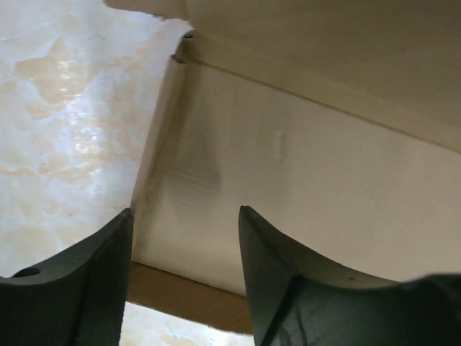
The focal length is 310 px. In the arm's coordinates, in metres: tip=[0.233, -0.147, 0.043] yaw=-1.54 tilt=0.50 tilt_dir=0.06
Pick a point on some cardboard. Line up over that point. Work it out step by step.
Cardboard: at (320, 122)
Going straight down, the gripper lands at: (189, 187)
Gap right in the picture ~ 0.067 m
Gap up in the picture ~ 0.038 m
Picture right, in the arm's axes = (cos(yaw), sin(yaw)) = (cos(-1.54), sin(-1.54)) = (0.031, -1.000)
Picture up, in the arm's axes = (-sin(yaw), cos(yaw)) = (1.000, 0.031)
Move = gap right * picture right + gap up * picture up = 0.067 * (0.031, -1.000) + 0.038 * (1.000, 0.031) = (0.040, -0.066) m
New position = tip + move = (0.233, -0.147) + (0.040, -0.066) = (0.273, -0.213) m
Length of the move = sqrt(0.040**2 + (-0.066)**2) = 0.077 m
Lined up to begin with (within 0.02 m)? 0.077 >= 0.02, so no
